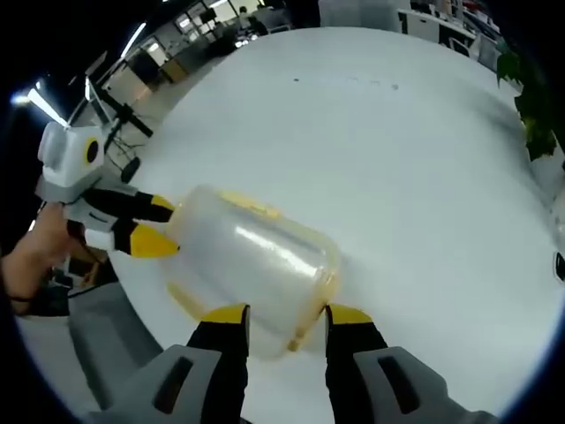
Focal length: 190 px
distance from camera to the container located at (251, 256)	22 cm
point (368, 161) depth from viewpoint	22 cm
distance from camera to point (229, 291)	21 cm
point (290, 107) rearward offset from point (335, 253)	11 cm
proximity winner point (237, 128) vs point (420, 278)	Point (420, 278)
